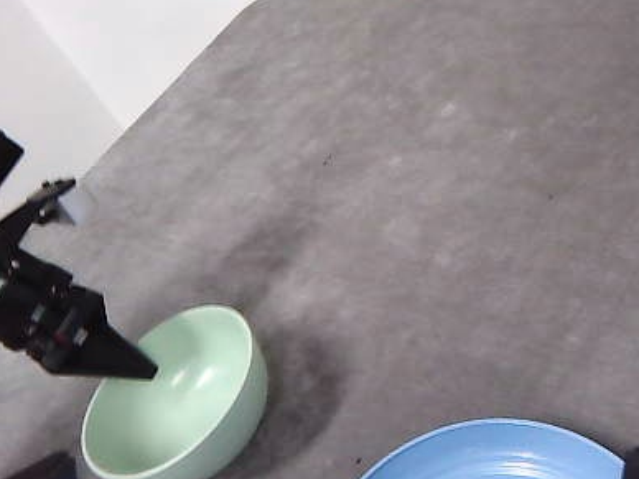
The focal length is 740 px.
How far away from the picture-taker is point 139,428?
53.3cm

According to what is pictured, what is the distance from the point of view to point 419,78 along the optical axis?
735 mm

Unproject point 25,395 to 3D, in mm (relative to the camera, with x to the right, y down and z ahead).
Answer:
(-257, 138, 655)

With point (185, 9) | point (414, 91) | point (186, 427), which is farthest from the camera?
point (185, 9)

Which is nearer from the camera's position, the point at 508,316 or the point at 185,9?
the point at 508,316

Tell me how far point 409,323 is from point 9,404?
1.217ft

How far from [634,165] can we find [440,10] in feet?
1.138

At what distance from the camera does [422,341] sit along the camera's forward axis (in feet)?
1.660

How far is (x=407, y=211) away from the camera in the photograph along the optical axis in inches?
23.93

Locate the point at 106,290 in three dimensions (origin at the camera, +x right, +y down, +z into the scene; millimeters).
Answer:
(-203, 49, 714)

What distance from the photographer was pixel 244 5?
42.97 inches

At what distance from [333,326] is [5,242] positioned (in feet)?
0.750

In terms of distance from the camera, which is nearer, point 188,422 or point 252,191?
point 188,422

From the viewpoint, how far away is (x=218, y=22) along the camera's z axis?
1.147 m

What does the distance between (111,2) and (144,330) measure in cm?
78.9

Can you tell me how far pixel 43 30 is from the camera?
143.3 centimetres

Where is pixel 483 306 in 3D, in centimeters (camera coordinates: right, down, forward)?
(11.3, 4.6, 50.4)

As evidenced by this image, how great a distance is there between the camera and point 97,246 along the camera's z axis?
30.52 inches

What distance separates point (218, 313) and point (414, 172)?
8.35 inches

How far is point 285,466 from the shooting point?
0.481 m

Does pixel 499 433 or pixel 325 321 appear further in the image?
pixel 325 321

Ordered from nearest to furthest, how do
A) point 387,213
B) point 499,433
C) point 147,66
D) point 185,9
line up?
1. point 499,433
2. point 387,213
3. point 185,9
4. point 147,66

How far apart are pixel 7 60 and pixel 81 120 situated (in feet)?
0.576
